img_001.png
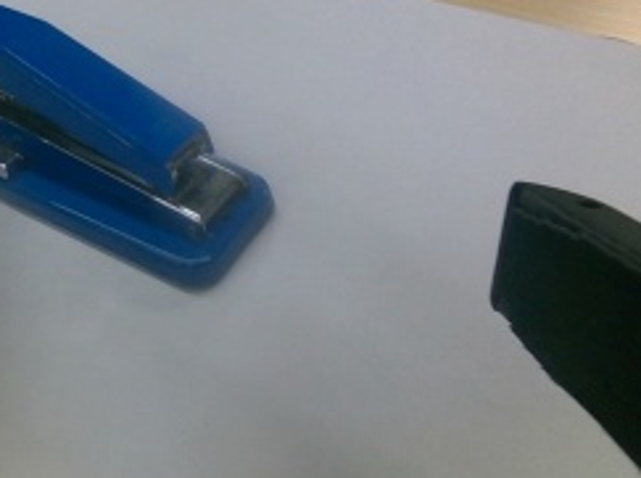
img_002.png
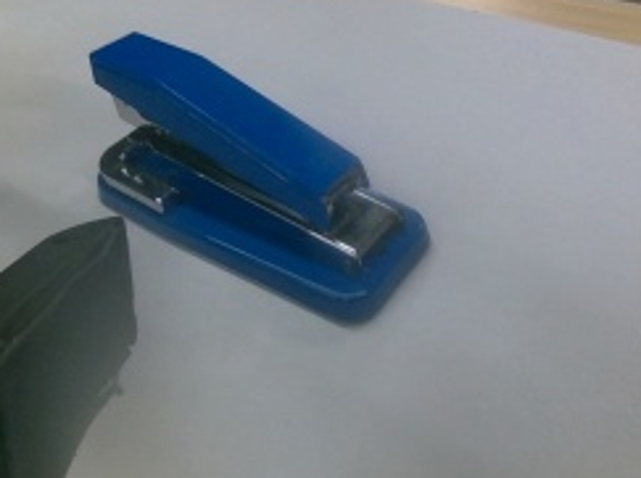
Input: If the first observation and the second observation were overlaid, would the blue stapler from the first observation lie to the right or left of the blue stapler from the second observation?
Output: left
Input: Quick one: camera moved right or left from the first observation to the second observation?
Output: left
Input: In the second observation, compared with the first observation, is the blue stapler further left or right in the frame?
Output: right
